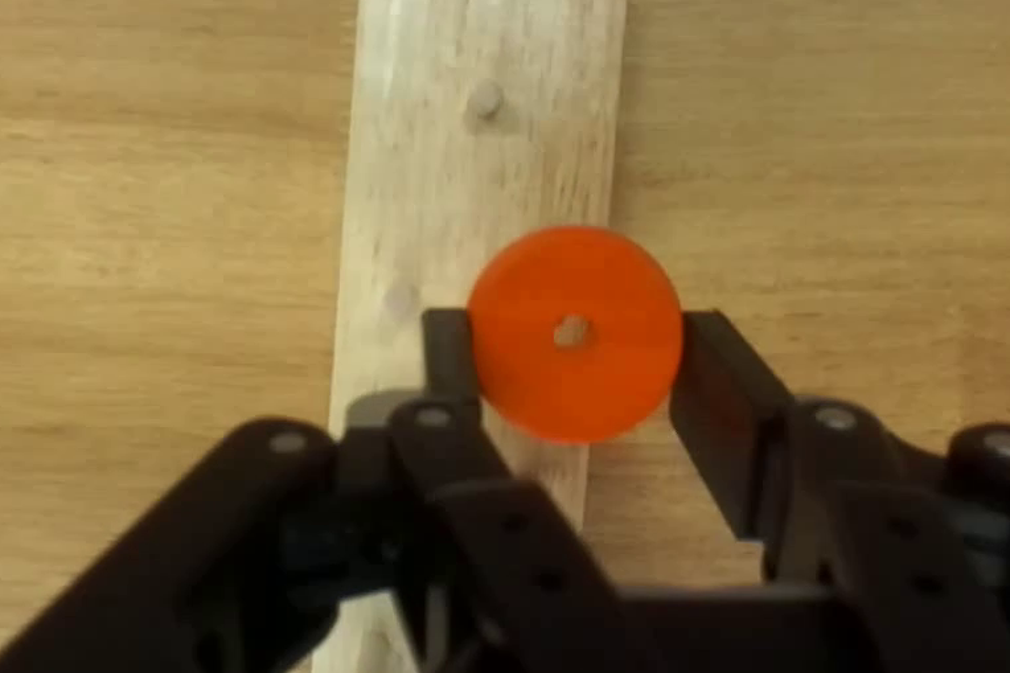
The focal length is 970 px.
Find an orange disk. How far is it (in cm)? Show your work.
Location: (571, 302)
Opposite edges: (563, 227), (591, 442)
Span in pixels = sqrt((591 - 563)**2 + (442 - 227)**2) = 217 px
True span ~ 3.7 cm
Distance from the camera = focal length * true span / span in pixels = 970 * 3.7 / 217 = 16.5 cm
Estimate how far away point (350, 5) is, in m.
0.21
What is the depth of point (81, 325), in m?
0.21
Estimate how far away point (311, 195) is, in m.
0.21
